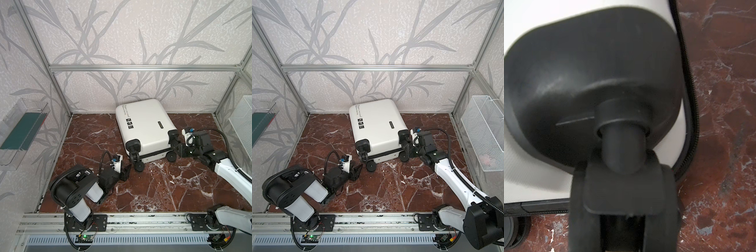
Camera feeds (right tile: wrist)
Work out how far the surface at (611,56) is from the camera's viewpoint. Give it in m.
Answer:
about 0.069 m
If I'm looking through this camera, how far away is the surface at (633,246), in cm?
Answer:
about 6.7 cm
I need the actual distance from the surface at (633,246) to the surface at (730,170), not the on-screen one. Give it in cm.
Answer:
about 20.9 cm
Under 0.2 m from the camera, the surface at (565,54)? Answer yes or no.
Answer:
yes
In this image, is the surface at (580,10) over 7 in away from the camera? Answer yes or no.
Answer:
no
